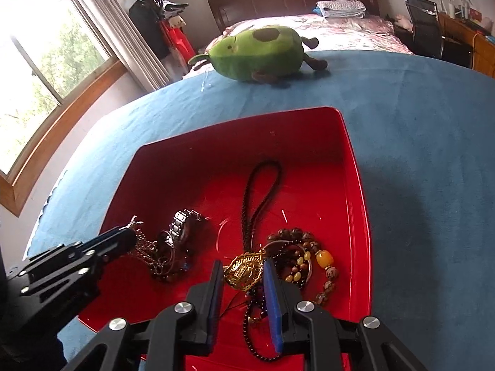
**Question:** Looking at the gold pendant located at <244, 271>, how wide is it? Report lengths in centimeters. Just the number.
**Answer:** 2.7

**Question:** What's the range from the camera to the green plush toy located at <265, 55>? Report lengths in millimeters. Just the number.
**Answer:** 303

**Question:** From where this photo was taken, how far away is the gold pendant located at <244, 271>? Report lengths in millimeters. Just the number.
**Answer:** 125

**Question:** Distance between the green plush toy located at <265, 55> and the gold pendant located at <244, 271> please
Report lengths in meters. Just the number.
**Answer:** 0.350

